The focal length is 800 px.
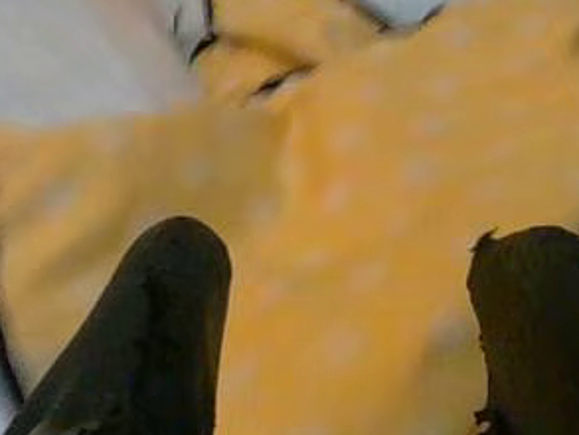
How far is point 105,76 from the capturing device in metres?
0.447

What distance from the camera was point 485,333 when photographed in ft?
0.338

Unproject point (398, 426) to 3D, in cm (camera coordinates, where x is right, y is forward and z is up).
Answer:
(2.6, 19.3, -5.0)

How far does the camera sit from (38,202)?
23.1 cm

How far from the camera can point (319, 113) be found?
297mm

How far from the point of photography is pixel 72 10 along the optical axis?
50.7cm

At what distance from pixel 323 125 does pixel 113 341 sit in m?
0.223

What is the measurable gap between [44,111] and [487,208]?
0.272 m

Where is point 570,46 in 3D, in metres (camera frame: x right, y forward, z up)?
(0.103, 0.294, 0.063)

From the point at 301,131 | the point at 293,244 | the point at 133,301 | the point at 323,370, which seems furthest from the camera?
the point at 301,131

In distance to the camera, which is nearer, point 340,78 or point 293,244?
point 293,244

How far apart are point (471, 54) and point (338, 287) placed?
0.124 meters

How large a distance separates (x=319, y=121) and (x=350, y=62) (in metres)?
0.039

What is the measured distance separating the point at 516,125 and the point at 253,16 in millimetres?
164

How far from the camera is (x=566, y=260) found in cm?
8.9

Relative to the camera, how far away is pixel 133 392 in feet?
0.222

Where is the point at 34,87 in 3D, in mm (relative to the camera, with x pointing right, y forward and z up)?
(-141, 443, 72)

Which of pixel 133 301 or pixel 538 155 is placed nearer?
pixel 133 301

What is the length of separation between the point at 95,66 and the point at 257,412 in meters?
0.309

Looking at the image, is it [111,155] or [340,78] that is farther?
[340,78]

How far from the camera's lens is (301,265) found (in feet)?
0.761

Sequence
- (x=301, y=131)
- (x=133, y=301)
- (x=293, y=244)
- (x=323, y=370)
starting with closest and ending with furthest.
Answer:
(x=133, y=301) < (x=323, y=370) < (x=293, y=244) < (x=301, y=131)

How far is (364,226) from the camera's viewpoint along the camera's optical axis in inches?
9.49
